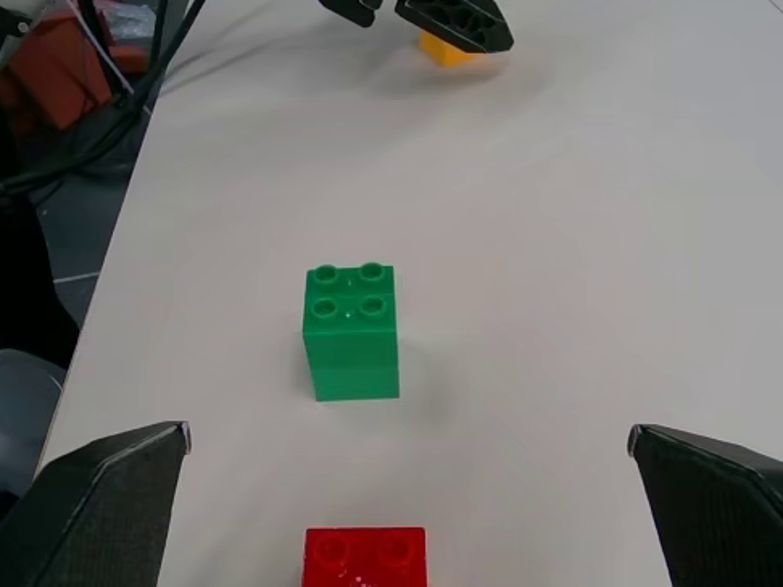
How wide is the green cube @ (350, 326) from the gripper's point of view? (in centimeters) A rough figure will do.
3
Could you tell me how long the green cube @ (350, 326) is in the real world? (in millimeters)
45
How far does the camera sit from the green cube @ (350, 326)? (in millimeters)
191
